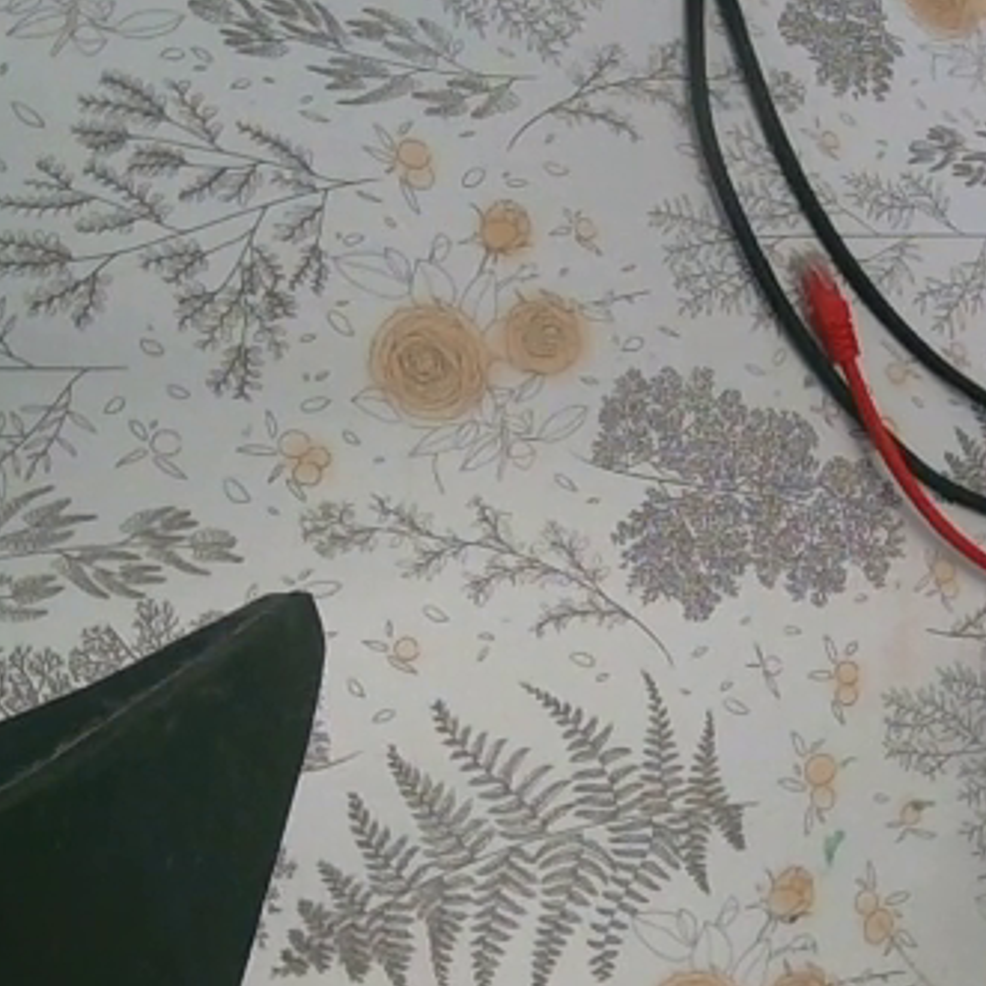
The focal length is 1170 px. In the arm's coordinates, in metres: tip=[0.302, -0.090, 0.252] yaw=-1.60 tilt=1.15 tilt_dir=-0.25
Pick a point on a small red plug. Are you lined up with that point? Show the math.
Small red plug: pixel (826, 308)
Going straight down, the gripper lands at: (318, 692)
Gap right in the image: about 0.172 m
Gap up in the image: about 0.147 m
Image right, in the arm's axes = (cos(yaw), sin(yaw)) = (cos(-1.60), sin(-1.60)) = (-0.029, -1.000)
Image up, in the arm's axes = (-sin(yaw), cos(yaw)) = (1.000, -0.029)
Move = gap right * image right + gap up * image up = 0.172 * (-0.029, -1.000) + 0.147 * (1.000, -0.029) = (0.142, -0.176) m
New position = tip + move = (0.302, -0.090) + (0.142, -0.176) = (0.444, -0.266) m
Length of the move = sqrt(0.142^2 + (-0.176)^2) = 0.226 m
Lined up (within 0.02 m)? 0.226 >= 0.02, so no
